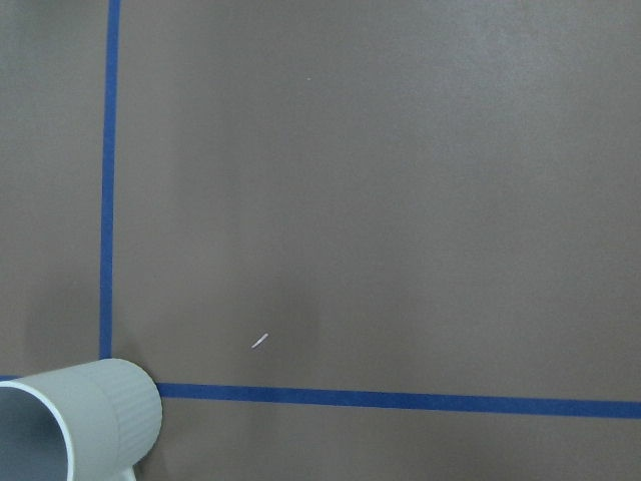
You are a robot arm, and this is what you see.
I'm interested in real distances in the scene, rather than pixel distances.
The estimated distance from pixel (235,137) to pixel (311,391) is 185 mm.
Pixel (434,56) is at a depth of 312 mm.
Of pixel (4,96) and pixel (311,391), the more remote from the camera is pixel (4,96).
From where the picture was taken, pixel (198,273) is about 332 mm away.
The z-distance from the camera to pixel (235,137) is 334 mm.
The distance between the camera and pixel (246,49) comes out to 338 mm.
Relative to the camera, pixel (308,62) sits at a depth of 328 mm.
